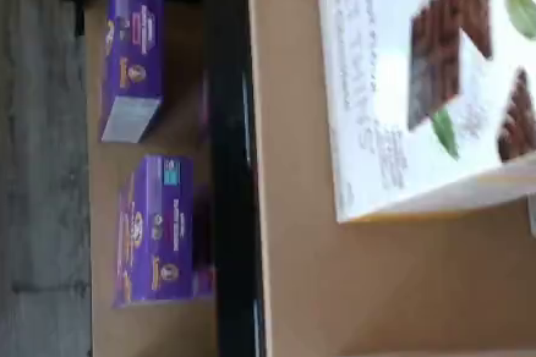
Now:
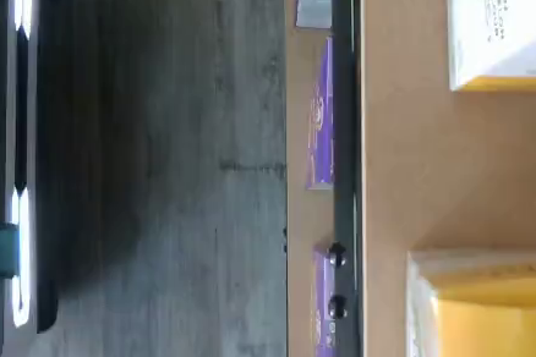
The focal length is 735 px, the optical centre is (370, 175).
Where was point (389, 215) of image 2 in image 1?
[295, 334]
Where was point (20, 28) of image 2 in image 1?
out of view
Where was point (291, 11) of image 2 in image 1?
[96, 126]
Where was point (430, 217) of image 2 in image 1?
[328, 332]
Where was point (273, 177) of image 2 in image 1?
[74, 297]
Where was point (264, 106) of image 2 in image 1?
[63, 223]
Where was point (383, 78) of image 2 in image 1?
[283, 214]
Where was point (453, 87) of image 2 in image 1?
[340, 219]
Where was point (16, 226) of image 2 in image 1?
out of view
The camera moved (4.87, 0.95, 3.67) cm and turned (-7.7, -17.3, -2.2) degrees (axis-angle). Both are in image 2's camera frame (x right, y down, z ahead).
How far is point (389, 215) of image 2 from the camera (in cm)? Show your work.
Match in image 1: (295, 334)
Lens distortion: small
Without the rotation = (295, 334) rotated by (7.7, 17.3, 2.2) degrees = (515, 235)
Shift in x = 515 - 389 = 126 px
Pixels from centre = 515 - 370 = 145 px
Depth = (focal length * move right - pixels from centre * move ahead) / shift = (735 * 4.87 - 145 * 3.67) / 126 = (3579.45 - 532.15) / 126 = 3047.3 / 126 = 24.2 cm
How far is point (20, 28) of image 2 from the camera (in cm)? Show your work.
Match in image 1: out of view, so can't triangulate
Depth by eye ~ 63.9 cm
